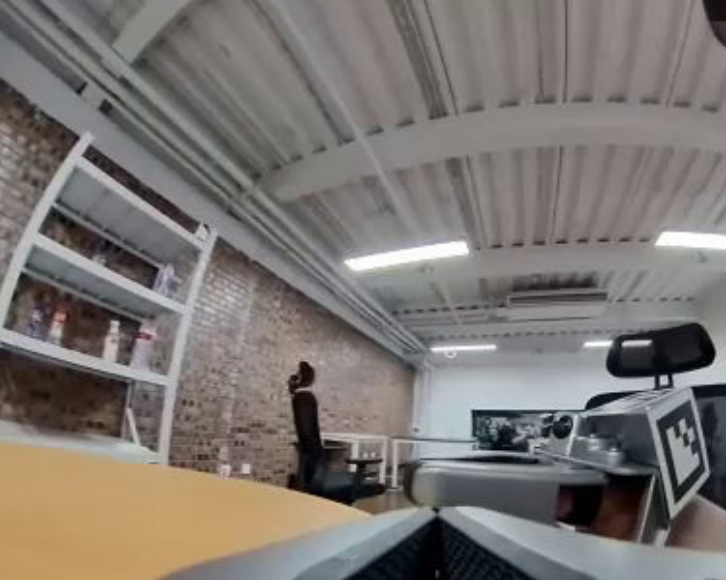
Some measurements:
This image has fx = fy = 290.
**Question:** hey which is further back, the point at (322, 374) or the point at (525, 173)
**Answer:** The point at (322, 374), I'd say.

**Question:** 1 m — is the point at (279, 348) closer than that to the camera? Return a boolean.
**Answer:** False

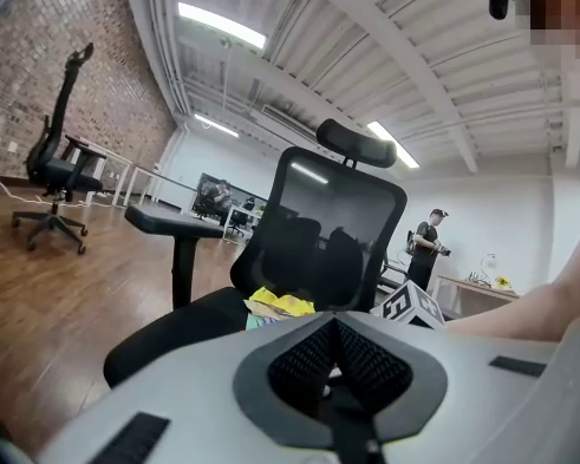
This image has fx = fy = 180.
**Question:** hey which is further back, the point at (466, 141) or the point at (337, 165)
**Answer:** The point at (466, 141), I'd say.

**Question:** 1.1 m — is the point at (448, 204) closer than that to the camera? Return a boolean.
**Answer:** False

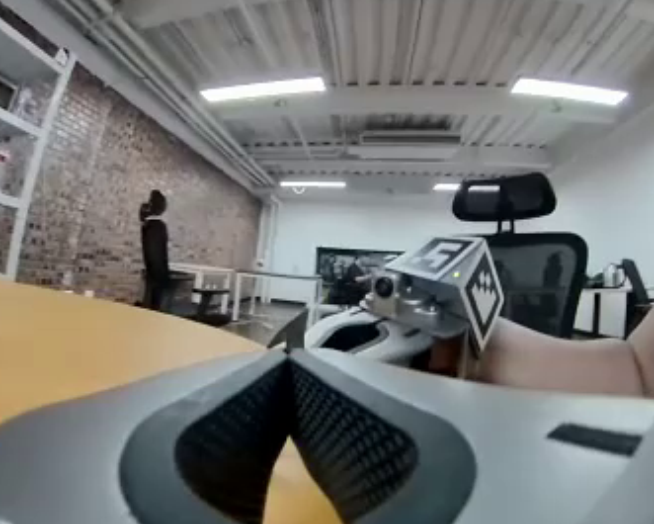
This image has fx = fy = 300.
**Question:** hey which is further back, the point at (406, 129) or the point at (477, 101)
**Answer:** The point at (406, 129), I'd say.

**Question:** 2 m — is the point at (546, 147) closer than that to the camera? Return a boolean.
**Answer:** False

